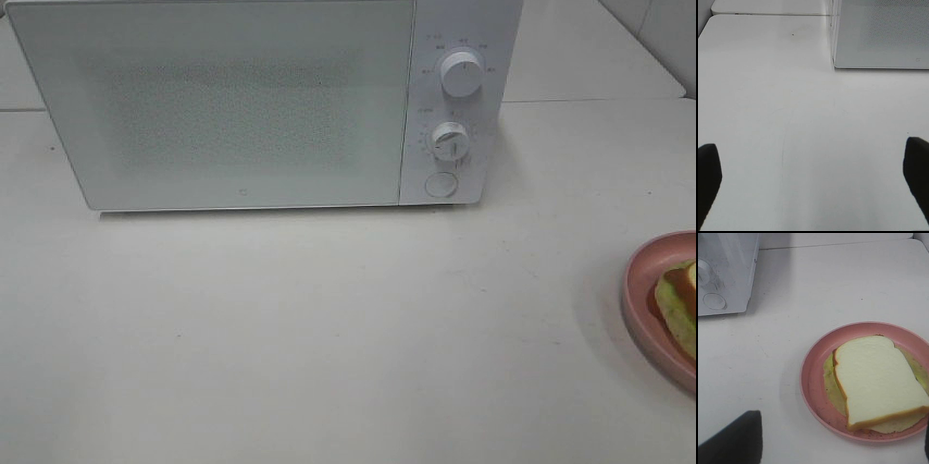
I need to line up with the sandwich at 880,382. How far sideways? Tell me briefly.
It's 5.4 centimeters right.
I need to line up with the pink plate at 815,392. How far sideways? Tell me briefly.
It's 3.6 centimeters left.
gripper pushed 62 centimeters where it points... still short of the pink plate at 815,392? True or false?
false
